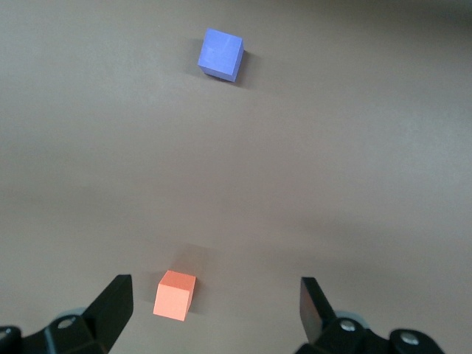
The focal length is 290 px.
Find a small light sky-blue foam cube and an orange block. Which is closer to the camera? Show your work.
Small light sky-blue foam cube: at (220, 58), depth ≈ 46.0 cm
Orange block: at (175, 287), depth ≈ 53.3 cm
Compare the depths: 46.0 < 53.3
Closer to the camera: small light sky-blue foam cube
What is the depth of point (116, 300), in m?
0.129
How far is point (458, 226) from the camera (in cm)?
53.9
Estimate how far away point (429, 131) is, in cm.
51.7
